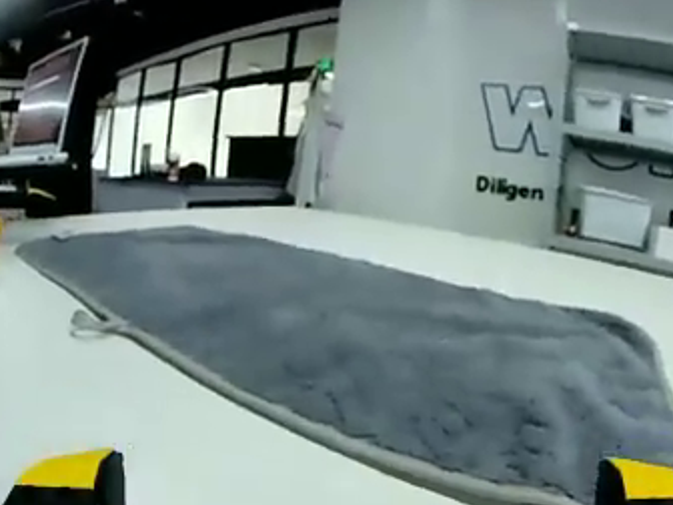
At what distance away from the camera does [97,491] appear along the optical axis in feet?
0.25

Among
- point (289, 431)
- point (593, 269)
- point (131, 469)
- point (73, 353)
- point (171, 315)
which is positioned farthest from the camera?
point (593, 269)

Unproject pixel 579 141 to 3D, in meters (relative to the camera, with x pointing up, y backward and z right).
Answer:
(0.682, -2.182, 1.448)

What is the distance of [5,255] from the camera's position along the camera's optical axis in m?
0.44

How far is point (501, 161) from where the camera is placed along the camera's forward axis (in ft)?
8.44

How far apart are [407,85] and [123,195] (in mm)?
2160

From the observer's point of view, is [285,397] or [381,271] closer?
[285,397]

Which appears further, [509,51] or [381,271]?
[509,51]

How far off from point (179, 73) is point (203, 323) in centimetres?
598.0

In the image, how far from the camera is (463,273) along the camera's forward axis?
1.915 feet

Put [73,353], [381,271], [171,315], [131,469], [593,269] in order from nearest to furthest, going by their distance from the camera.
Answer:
[131,469], [73,353], [171,315], [381,271], [593,269]

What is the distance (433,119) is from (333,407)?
9.060 feet

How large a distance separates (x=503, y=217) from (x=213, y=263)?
248.8 centimetres

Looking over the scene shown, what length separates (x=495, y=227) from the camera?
2.64m

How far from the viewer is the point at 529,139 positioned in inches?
96.50

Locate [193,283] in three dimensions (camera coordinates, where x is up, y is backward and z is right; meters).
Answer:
(-0.028, -0.370, -0.130)

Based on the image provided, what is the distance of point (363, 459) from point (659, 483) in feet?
0.42

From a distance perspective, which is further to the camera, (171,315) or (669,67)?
(669,67)

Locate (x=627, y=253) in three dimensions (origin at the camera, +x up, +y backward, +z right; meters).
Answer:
(0.009, -1.730, 1.427)

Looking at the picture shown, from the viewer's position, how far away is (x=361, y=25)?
282.8 cm

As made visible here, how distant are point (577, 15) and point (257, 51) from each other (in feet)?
11.26

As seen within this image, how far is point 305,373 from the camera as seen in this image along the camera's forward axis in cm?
23.6

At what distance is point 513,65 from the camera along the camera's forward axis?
96.39 inches
